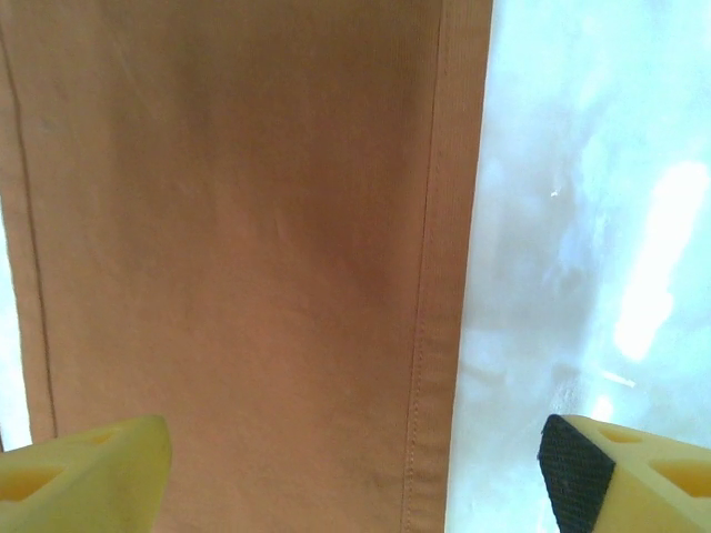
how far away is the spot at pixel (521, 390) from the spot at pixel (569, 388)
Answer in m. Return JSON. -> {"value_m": 0.013}
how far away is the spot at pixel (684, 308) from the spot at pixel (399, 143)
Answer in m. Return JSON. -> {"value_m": 0.088}
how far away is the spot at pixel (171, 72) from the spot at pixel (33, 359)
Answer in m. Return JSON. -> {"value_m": 0.144}
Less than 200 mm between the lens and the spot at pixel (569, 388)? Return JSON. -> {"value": true}
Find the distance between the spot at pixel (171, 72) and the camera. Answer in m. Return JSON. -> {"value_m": 0.142}
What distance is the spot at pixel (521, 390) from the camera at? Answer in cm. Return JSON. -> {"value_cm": 13.1}
